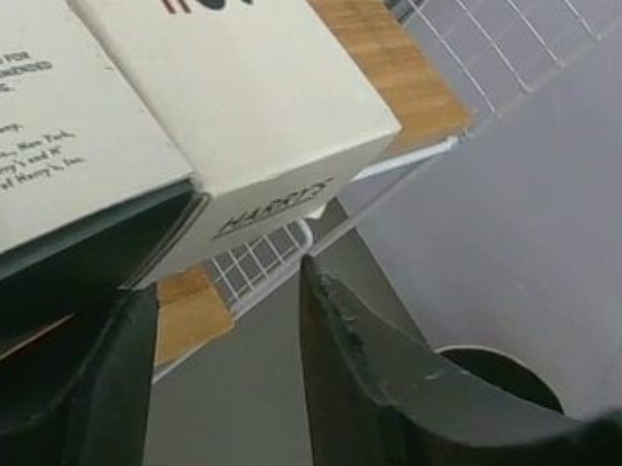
Fingertips: closer than 3.5 inches to the white box at (276, 121)?
1) No
2) Yes
2) Yes

